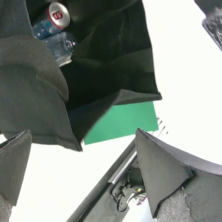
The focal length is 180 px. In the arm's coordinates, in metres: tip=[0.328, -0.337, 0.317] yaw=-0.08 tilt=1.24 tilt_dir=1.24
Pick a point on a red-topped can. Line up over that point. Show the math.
Red-topped can: pixel (58, 13)
Going straight down, the gripper lands at: (2, 152)
Error right in the image ≈ 0.044 m
Error up in the image ≈ 0.273 m
Image right, in the arm's axes = (cos(yaw), sin(yaw)) = (cos(-0.08), sin(-0.08)) = (0.997, -0.080)
Image up, in the arm's axes = (-sin(yaw), cos(yaw)) = (0.080, 0.997)
Move = error right · image right + error up · image up = 0.044 · (0.997, -0.080) + 0.273 · (0.080, 0.997) = (0.066, 0.269) m
New position = tip + move = (0.328, -0.337) + (0.066, 0.269) = (0.394, -0.068) m
Distance to move = √(0.066² + 0.269²) = 0.277 m
Lined up already (within 0.02 m)? 0.277 ≥ 0.02, so no
